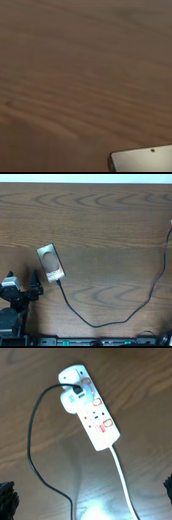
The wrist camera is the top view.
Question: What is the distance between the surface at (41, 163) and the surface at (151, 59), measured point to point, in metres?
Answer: about 0.198 metres

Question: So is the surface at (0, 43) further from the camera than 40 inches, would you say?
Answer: nope

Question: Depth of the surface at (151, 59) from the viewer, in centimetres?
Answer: about 44.0 centimetres

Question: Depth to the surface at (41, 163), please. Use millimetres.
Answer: about 305 millimetres

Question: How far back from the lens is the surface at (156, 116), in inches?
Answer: about 14.3 inches

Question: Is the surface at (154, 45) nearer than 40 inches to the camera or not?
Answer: yep

